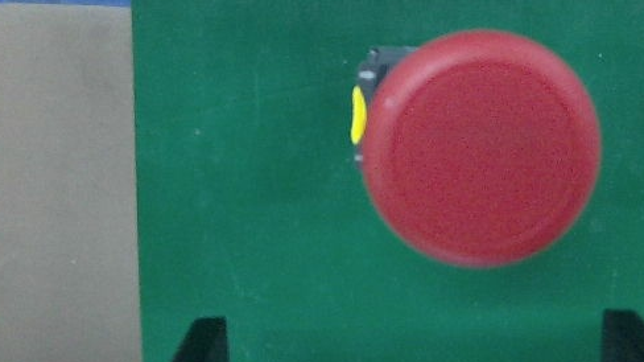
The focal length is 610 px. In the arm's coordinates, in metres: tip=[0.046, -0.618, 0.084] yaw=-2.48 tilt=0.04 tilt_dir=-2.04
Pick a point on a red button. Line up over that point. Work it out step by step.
Red button: pixel (482, 147)
Where the gripper would land: (405, 302)
Error right in the picture ≈ 0.015 m
Error up in the picture ≈ 0.050 m
Picture right, in the arm's axes = (cos(yaw), sin(yaw)) = (cos(-2.48), sin(-2.48)) = (-0.789, -0.614)
Picture up, in the arm's axes = (-sin(yaw), cos(yaw)) = (0.614, -0.789)
Move = error right × picture right + error up × picture up = 0.015 × (-0.789, -0.614) + 0.050 × (0.614, -0.789) = (0.019, -0.049) m
New position = tip + move = (0.046, -0.618) + (0.019, -0.049) = (0.065, -0.667) m
Length of the move = √(0.019² + (-0.049)²) = 0.053 m
Lined up before moving (within 0.02 m)? 0.053 ≥ 0.02, so no
